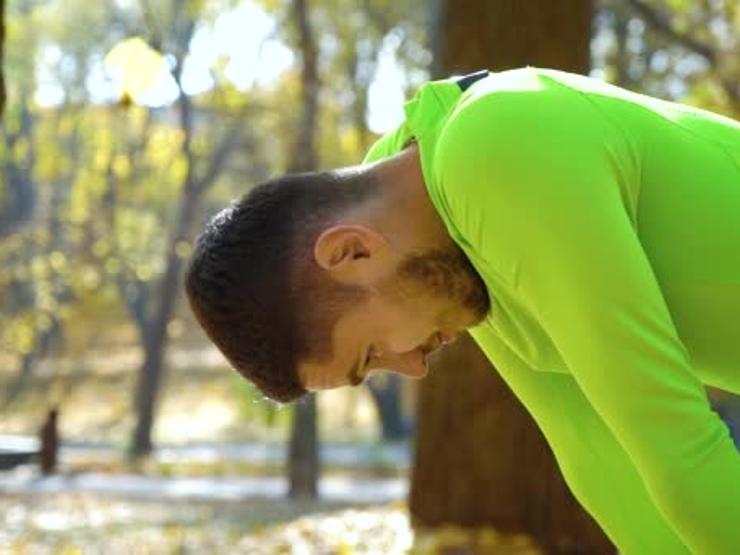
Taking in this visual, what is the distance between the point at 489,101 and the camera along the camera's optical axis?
5.66ft

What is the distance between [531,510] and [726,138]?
15.3 ft

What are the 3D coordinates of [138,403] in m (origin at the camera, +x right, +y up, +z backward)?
(-5.00, -2.72, -28.69)

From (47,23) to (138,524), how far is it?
22.8 metres

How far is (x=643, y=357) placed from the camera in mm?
1638

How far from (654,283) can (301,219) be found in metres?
0.49

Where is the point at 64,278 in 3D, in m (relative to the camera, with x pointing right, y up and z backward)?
(-7.08, -0.02, -30.75)

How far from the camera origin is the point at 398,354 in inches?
76.8

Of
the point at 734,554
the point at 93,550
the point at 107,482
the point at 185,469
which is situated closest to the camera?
the point at 734,554

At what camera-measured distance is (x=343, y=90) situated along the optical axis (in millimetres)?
23775

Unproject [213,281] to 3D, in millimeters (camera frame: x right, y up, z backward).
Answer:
(-217, -6, -1832)

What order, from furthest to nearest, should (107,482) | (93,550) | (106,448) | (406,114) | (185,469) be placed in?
1. (106,448)
2. (185,469)
3. (107,482)
4. (93,550)
5. (406,114)

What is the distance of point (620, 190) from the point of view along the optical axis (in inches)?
68.6

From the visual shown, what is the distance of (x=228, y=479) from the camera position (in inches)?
969

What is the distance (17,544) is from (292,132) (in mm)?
12488

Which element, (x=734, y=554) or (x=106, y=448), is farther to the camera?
(x=106, y=448)

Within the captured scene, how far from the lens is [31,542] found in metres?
8.48

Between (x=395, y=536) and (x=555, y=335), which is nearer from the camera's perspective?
(x=555, y=335)

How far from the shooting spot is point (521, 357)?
7.07 ft

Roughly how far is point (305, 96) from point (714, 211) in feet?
50.8

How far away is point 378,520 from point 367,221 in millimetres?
5723

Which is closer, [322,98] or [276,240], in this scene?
[276,240]

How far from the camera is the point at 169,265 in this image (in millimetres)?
27478
